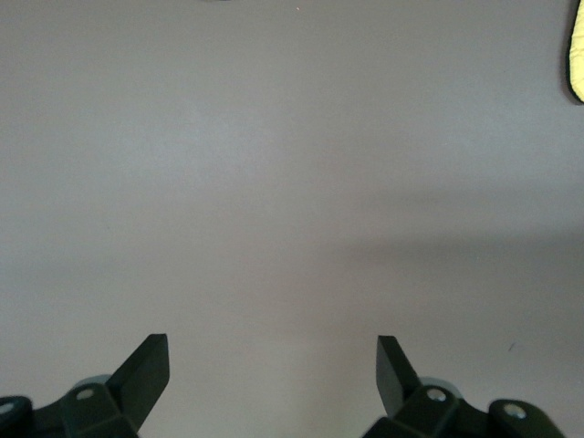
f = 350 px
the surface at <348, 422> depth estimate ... 0.666 m
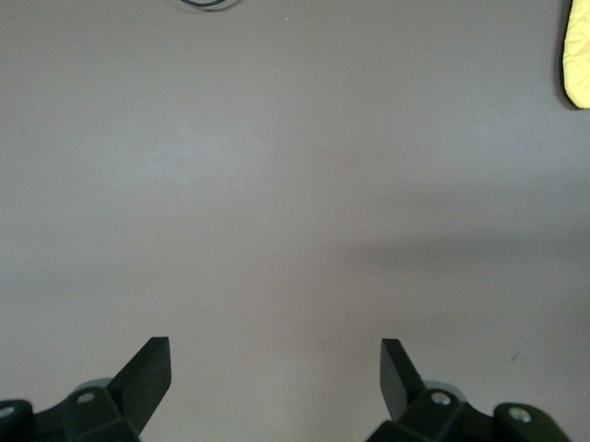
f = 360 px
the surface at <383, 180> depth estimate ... 0.582 m
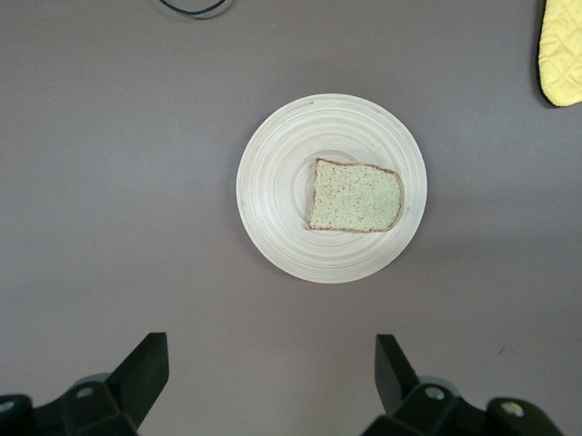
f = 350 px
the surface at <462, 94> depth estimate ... 0.573 m
